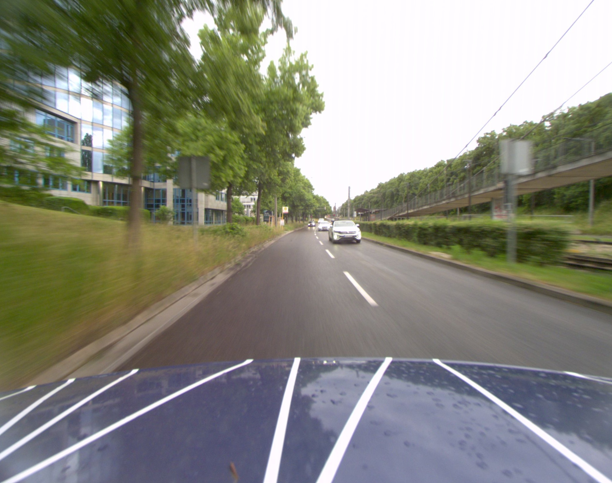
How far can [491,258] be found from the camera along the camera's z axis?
32.4 ft

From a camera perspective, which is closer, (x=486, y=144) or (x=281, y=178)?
(x=281, y=178)

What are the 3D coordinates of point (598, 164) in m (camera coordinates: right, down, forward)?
(13.21, -3.51, 12.42)

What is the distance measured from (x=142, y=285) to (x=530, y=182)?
20988mm

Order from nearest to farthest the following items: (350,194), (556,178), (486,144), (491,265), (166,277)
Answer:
(166,277)
(491,265)
(556,178)
(350,194)
(486,144)

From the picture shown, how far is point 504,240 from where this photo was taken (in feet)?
30.3

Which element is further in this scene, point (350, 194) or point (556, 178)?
point (350, 194)

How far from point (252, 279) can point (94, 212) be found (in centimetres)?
2570

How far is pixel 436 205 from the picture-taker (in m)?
30.0

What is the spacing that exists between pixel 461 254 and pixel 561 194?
132ft

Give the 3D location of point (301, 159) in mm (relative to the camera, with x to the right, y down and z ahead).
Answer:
(-259, -4698, 15192)

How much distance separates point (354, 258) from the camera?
10.8 meters

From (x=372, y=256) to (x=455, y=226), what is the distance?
3865 millimetres

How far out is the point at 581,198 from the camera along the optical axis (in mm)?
34922

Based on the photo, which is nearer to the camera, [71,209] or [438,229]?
[438,229]

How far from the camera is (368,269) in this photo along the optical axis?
850cm

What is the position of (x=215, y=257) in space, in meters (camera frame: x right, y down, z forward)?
(-2.60, 0.45, 7.74)

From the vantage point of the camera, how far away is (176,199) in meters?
47.3

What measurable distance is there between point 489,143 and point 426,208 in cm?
3638

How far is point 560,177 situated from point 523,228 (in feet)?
35.7

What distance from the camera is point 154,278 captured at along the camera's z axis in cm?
482

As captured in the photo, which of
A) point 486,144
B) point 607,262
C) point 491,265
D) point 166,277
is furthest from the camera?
point 486,144

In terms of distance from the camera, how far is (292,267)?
354 inches
